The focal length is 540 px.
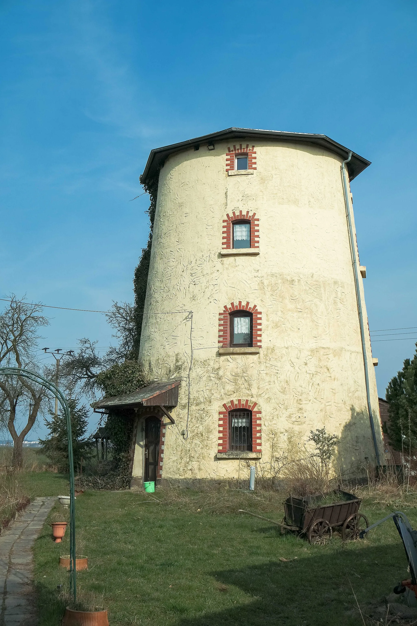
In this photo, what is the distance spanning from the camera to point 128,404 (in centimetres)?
1877

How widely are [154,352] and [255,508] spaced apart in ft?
27.1

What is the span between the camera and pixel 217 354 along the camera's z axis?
19.5 metres

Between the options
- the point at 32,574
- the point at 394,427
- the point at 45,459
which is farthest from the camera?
the point at 45,459

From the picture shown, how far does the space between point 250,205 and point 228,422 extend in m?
8.20

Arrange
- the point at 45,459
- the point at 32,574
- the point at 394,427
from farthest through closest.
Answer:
the point at 45,459, the point at 394,427, the point at 32,574

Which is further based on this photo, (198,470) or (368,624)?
(198,470)

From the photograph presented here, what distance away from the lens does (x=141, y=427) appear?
68.4 ft

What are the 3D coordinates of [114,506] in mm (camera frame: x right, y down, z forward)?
(-2791, 5756, 16172)

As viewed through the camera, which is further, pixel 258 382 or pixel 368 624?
pixel 258 382

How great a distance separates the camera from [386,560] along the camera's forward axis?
977 cm

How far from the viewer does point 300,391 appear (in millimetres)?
18875

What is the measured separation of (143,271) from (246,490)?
38.6 feet

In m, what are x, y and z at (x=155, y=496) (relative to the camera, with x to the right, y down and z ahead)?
(-1.70, 5.89, 17.36)

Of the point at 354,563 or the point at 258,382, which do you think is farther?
the point at 258,382

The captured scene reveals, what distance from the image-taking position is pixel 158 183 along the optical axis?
80.6 ft

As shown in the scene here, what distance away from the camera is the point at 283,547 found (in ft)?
35.7

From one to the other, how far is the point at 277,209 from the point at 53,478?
16175mm

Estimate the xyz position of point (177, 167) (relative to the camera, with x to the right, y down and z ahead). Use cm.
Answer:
(-128, -607, 2264)

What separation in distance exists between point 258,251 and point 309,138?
519cm

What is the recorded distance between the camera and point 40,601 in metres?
7.12

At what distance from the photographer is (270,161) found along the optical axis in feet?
69.5

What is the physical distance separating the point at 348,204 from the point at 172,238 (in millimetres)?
7290
